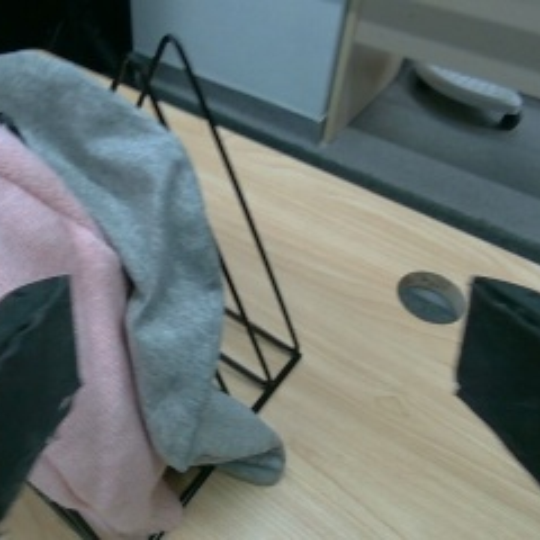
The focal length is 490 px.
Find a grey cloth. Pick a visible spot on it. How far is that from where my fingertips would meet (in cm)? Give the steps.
Where the fingertips would meet: pixel (265, 298), depth ≈ 11.2 cm
Grey cloth: pixel (115, 156), depth ≈ 17.6 cm
Ahead = object depth - fingertip depth = 17.6 - 11.2 = 6.4 cm
Right of the fingertips ≈ -4.9 cm
Down from the fingertips ≈ -4.7 cm
Total distance = sqrt(ahead^2 + right^2 + down^2) = sqrt(6.4^2 + (-4.9)^2 + (-4.7)^2) = 9.3 cm
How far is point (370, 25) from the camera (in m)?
1.270
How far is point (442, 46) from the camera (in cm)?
119.6
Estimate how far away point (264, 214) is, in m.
0.410
